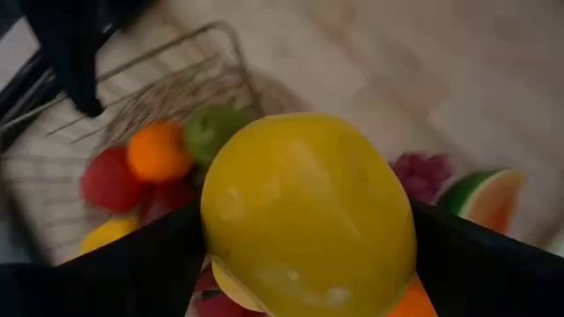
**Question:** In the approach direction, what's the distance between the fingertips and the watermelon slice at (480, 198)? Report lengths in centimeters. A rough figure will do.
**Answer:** 15 centimeters.

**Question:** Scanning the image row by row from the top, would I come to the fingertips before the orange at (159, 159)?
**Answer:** No.

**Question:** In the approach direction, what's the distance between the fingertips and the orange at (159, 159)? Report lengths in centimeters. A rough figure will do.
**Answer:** 20 centimeters.

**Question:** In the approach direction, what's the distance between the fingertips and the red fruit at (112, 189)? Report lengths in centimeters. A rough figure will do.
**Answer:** 20 centimeters.

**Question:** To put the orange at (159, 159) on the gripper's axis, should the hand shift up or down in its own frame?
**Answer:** Down.

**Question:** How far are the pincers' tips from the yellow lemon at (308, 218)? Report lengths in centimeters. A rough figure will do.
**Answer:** 3 centimeters.

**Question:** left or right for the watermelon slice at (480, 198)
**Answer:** Right.

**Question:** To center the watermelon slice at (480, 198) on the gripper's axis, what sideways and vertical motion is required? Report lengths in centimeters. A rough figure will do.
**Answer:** 18 centimeters right and 7 centimeters down.

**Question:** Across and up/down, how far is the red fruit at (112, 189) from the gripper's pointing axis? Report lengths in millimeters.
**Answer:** 207 millimeters left and 86 millimeters down.

